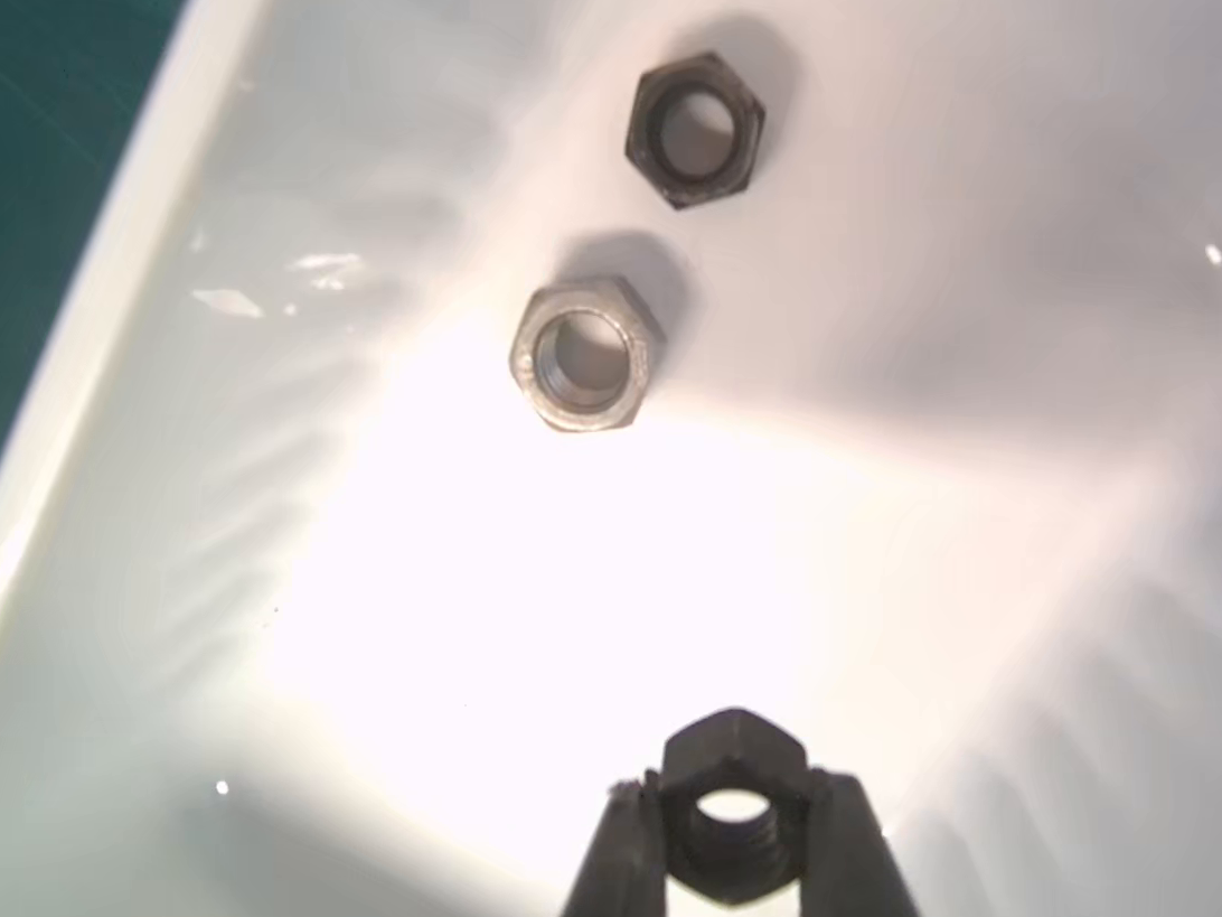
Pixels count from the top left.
quick one: in the image, would the black nut at <738, 863> go down or up to get to the small silver nut at <588, 331>? up
Is the small silver nut at <588, 331> too wide for a parallel gripper with a 6cm stroke? (Y/N) N
